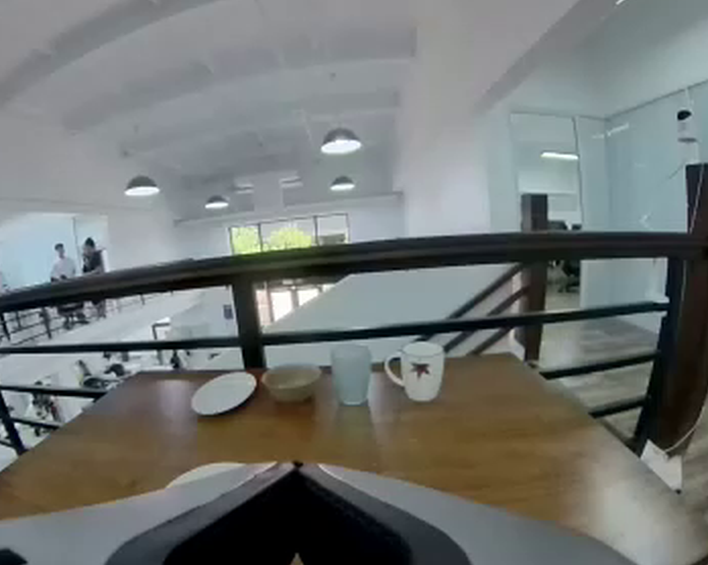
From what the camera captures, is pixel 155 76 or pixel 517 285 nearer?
pixel 517 285

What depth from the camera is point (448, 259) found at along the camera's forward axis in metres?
0.781

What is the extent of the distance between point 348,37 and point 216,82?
1.548m

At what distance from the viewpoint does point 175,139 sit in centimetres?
366.5

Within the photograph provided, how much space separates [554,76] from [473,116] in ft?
3.169

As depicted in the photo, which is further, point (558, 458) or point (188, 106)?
point (188, 106)

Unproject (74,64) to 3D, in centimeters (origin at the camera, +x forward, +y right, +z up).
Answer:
(207.8, -274.1, 236.3)

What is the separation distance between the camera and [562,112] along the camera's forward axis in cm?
317.9

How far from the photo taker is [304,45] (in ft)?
9.504

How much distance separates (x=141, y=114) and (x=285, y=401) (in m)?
4.230

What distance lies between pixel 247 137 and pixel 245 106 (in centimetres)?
57.0

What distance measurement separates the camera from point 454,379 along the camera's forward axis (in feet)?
2.075

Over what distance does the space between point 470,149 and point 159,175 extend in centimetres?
420.4

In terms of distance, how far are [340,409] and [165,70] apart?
12.640 ft

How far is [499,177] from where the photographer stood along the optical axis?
303.7 cm

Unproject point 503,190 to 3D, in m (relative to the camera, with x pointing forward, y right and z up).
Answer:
(3.051, 1.541, 0.959)

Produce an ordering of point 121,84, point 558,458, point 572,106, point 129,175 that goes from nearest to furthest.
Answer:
point 558,458 < point 121,84 < point 572,106 < point 129,175

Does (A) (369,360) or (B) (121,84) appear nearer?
(A) (369,360)

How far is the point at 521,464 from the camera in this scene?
14.35 inches

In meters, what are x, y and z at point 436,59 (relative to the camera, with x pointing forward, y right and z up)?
(2.909, 0.906, 2.331)

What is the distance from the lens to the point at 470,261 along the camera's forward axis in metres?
0.793

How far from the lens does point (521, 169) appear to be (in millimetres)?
3334

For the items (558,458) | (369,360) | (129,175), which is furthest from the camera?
(129,175)
